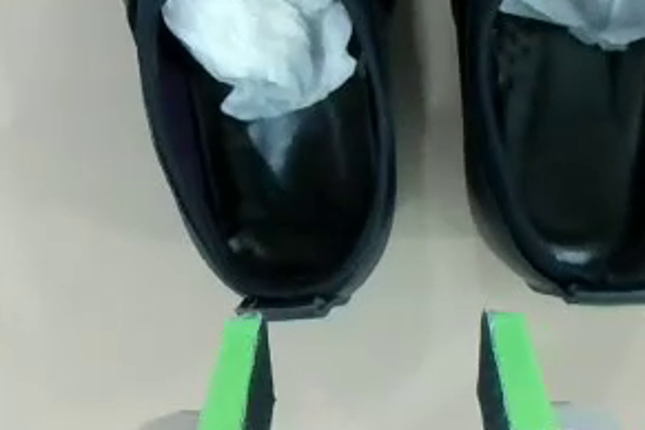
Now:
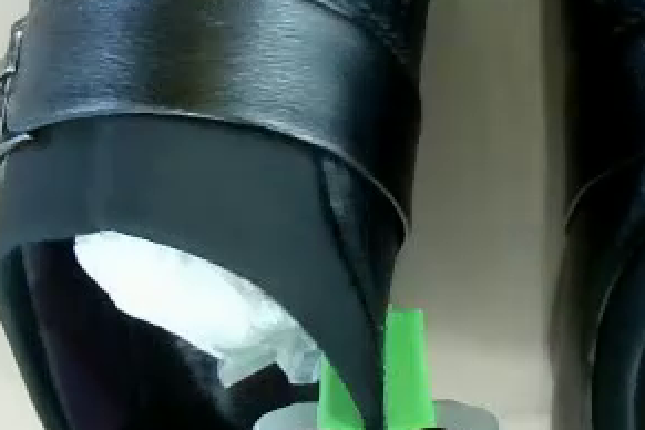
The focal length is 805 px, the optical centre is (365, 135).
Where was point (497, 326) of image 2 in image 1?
[442, 147]
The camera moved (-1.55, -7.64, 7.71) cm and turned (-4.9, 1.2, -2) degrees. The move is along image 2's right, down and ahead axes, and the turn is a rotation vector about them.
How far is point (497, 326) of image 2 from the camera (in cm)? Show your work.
In image 1: (442, 147)
Lens distortion: small
Corrected for the turn = (442, 147) rotated by (4.9, -1.2, 2) degrees = (426, 81)
Parallax in y = 81 - 326 = -245 px
Pixels from centre = 81 - 135 = -54 px
Depth = (focal length * move down - pixels from centre * move ahead) / parallax = (805 * (-7.64) - (-54) * 7.71) / (-245) = (-6150.2 - (-416.34)) / (-245) = -5733.86 / (-245) = 23.4 cm
